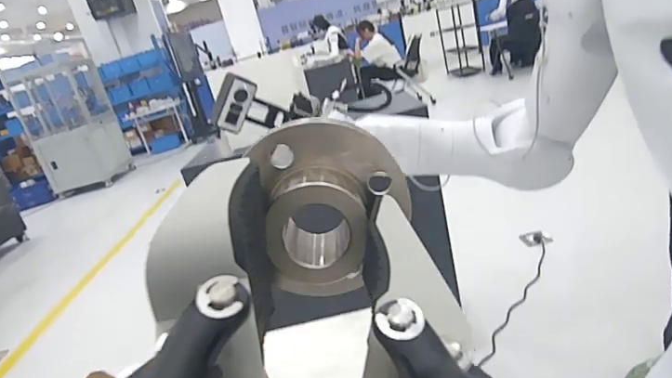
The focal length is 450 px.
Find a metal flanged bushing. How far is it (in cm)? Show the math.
Pixel: (319, 166)
Edge pixels: (318, 119), (351, 289)
Span in pixels = √((351 - 318)² + (289 - 119)²) = 173 px
Real span ≈ 5.2 cm
Distance = focal length × real span / span in pixels = 450 × 5.2 / 173 = 13.5 cm
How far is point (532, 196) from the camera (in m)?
2.564
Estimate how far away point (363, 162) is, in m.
0.133
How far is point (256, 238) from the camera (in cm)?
12.3
